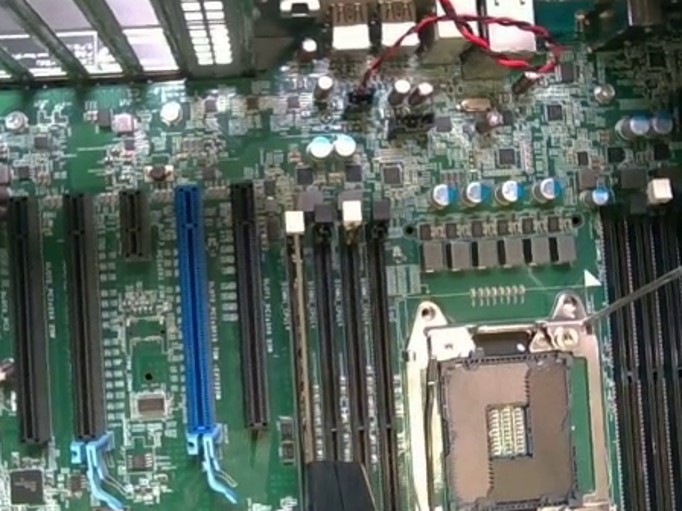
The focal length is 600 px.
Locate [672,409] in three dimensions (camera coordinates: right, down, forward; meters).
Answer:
(0.129, 0.061, 0.245)

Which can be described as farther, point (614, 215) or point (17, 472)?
point (614, 215)

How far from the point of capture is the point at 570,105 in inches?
9.71

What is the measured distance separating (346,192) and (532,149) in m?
0.078

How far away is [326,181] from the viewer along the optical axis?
23.3 cm

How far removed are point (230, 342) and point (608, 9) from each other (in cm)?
19.1

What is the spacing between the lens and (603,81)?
0.249 m

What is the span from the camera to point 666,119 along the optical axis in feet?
0.796

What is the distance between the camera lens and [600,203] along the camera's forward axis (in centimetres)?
23.7

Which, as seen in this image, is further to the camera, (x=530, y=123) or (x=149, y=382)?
(x=530, y=123)

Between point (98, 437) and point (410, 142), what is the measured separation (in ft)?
0.532

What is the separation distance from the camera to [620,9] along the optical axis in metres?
0.228

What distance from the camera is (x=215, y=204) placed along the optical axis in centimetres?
22.7

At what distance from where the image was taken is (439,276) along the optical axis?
23.7 centimetres

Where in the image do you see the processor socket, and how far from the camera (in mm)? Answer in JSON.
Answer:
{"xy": [507, 423], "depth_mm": 238}

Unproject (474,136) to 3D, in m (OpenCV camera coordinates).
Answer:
(0.052, -0.047, 0.241)

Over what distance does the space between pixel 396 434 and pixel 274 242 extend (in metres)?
0.086
